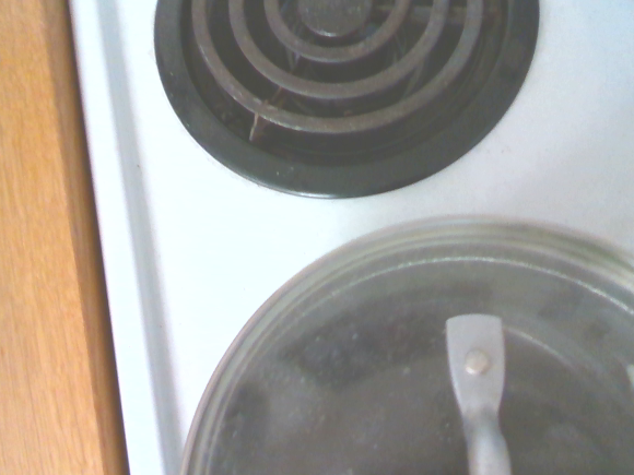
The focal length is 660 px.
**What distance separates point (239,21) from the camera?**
around 316 millimetres

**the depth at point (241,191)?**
around 309 millimetres

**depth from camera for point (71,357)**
around 296 millimetres

